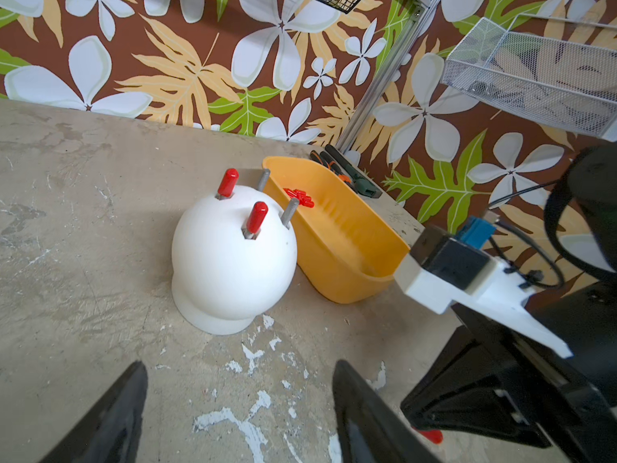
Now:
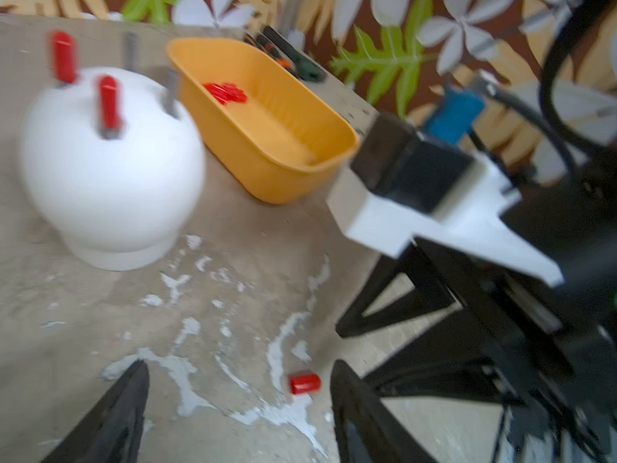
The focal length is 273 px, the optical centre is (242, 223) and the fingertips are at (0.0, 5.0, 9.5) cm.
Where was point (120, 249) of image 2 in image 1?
[220, 316]
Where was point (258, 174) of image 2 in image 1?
[323, 271]
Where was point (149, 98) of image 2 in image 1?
[275, 214]
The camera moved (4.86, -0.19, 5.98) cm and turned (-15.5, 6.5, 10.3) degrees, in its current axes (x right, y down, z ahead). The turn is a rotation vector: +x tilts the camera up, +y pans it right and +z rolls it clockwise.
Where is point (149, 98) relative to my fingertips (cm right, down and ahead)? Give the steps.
Same point in image 1: (275, 214)
Lens distortion: small
Without the rotation = (275, 214) rotated by (15.5, -6.5, -10.3) degrees = (236, 135)
Parallax in x = 236 − 149 = 87 px
Pixels from centre = 236 − 242 = -6 px
Depth = (focal length × move right − pixels from centre × move ahead) ÷ parallax = (273 × 4.86 − (-6) × 5.98) ÷ 87 = (1326.78 − (-35.88)) ÷ 87 = 1362.66 ÷ 87 = 15.7 cm
Right of the camera ≈ -5.4 cm
Down from the camera ≈ -6.7 cm
Offset = (right, down, depth) − fingertips = (-5.4, -6.7, 15.7) − (0.0, 5.0, 9.5) = (-5.4, -11.7, 6.2) cm
Would the fingertips close on that exact spot? no
